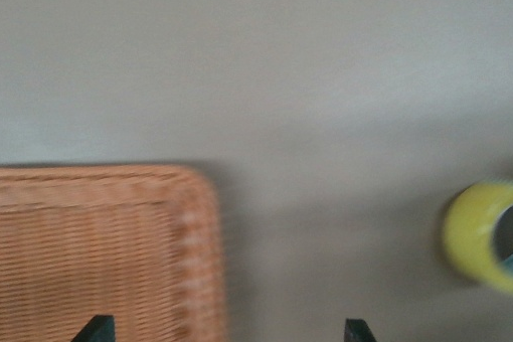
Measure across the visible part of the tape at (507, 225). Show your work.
Real size ≈ 10.0 cm
Edge pixels: (507, 182), (507, 292)
Size in pixels = 292 - 182 = 110 px
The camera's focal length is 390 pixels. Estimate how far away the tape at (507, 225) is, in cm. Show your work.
Depth = focal length · real size / size in pixels = 390 · 10.0 / 110 = 35.5 cm
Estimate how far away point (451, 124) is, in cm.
39.1
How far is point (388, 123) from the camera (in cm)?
38.4
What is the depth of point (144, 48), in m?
0.353
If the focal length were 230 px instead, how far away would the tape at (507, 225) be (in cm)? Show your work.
Depth = focal length · real size / size in pixels = 230 · 10.0 / 110 = 20.9 cm
